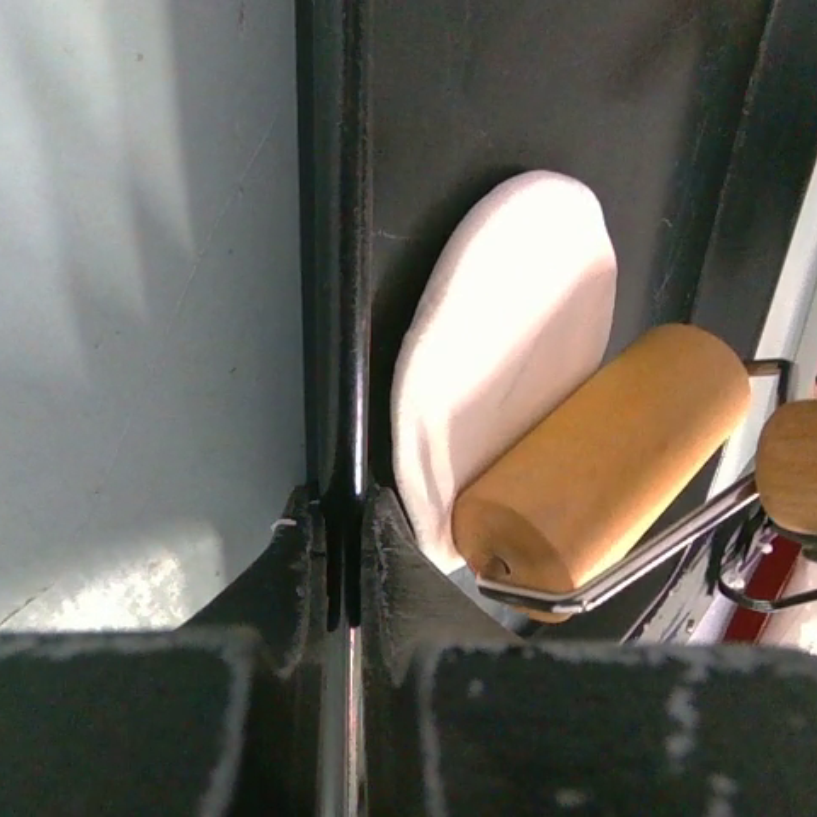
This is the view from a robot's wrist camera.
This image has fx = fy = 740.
Pulling the wooden roller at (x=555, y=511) to centre it in the picture: is the trailing edge its left or right side? Format: JSON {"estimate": "right"}
Turn the image a quarter turn anticlockwise: which of the wooden roller or the white dough is then nearer the left-hand edge? Format: JSON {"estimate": "the white dough"}
